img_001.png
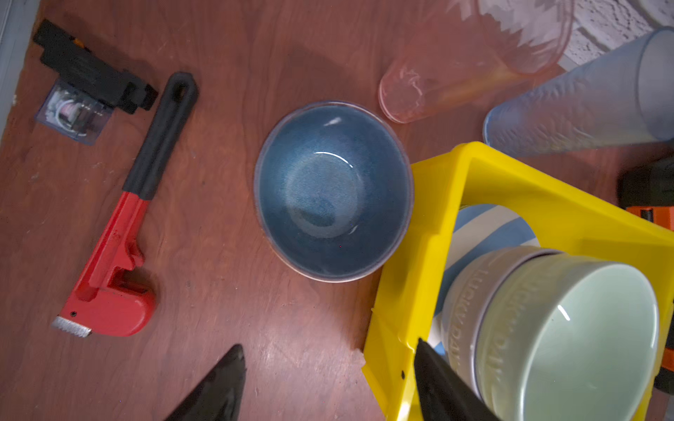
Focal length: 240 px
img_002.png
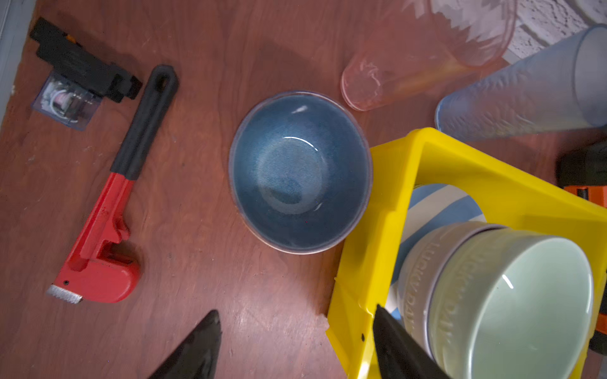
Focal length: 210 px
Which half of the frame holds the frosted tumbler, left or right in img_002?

right

